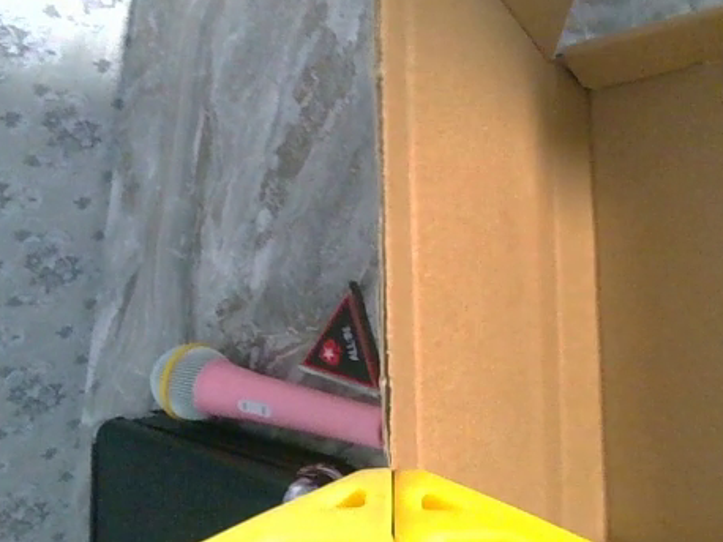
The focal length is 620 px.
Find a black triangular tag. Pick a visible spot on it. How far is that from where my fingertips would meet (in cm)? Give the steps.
Where the fingertips would meet: pixel (390, 507), depth ≈ 9.3 cm
Black triangular tag: pixel (344, 353), depth ≈ 36.6 cm
Forward = object depth − fingertip depth = 36.6 − 9.3 = 27.3 cm
Right of the fingertips ≈ -2.3 cm
Down from the fingertips ≈ 1.1 cm
Straight-line distance = √(forward² + right² + down²) = √(27.3² + (-2.3)² + 1.1²) = 27.4 cm
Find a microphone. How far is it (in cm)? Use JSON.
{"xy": [196, 384], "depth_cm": 39.3}
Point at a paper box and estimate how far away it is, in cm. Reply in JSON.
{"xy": [632, 222], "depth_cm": 26.6}
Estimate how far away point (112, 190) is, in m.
0.527
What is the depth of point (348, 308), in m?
0.366
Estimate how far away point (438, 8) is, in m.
0.150
